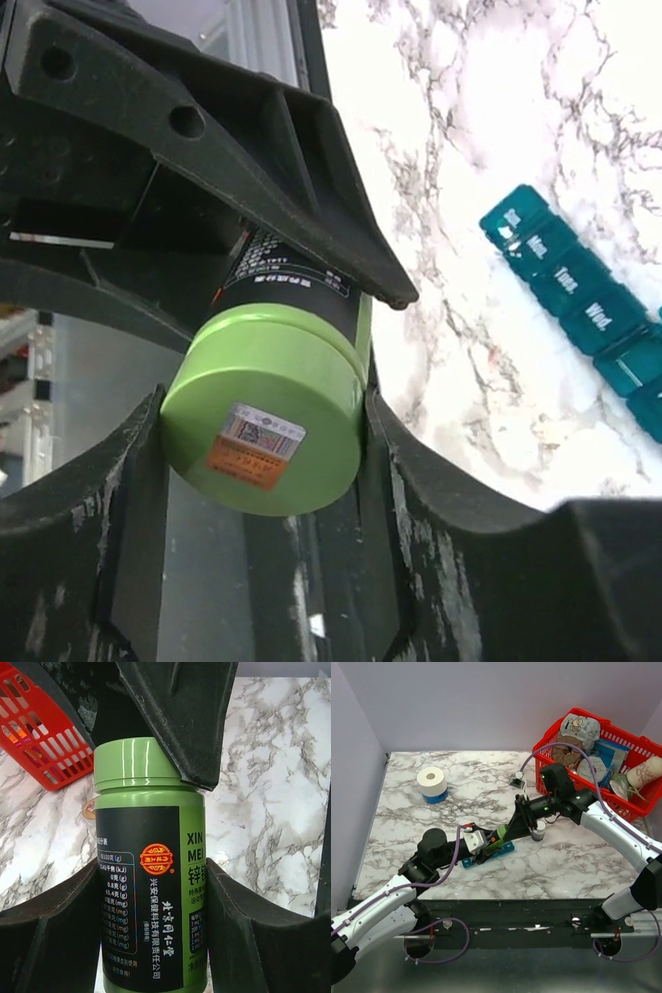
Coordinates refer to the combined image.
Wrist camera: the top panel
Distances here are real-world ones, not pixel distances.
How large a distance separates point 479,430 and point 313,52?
1.314 feet

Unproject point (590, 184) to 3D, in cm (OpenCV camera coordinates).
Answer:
(16.3, -9.3, 35.3)

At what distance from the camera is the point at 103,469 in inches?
3.50

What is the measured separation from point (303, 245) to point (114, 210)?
0.076 m

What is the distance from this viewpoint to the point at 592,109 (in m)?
0.361

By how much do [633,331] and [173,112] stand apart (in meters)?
0.269

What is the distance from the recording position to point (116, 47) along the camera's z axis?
12.6 cm

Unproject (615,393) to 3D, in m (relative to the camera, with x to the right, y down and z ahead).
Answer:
(0.164, 0.036, 0.323)

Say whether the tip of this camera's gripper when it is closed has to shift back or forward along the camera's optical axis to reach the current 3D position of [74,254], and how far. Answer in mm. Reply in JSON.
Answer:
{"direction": "forward", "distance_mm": 27}

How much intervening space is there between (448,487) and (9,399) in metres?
0.906

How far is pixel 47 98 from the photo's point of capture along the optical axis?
127 mm

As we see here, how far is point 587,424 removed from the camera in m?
0.329

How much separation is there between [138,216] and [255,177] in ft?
0.210

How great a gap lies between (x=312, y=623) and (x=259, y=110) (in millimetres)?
389

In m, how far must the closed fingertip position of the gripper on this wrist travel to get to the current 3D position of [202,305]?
0.061

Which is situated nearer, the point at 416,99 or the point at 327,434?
the point at 327,434

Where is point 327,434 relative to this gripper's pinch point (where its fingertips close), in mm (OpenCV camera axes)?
(16, 2, -28)

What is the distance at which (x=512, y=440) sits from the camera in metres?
0.354

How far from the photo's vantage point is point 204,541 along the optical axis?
508 millimetres

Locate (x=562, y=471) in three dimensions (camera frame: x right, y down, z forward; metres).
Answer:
(0.138, 0.085, 0.332)

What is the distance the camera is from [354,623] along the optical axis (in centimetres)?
40.0

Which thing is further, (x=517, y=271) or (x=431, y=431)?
(x=431, y=431)

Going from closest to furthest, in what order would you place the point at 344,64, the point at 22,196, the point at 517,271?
the point at 22,196, the point at 517,271, the point at 344,64

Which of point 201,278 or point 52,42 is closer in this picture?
point 52,42

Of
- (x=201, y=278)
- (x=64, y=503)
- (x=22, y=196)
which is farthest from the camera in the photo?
(x=201, y=278)

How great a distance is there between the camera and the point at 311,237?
5.95 inches

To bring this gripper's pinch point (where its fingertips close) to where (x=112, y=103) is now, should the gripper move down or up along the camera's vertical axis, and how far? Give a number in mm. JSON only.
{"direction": "up", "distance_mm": 78}
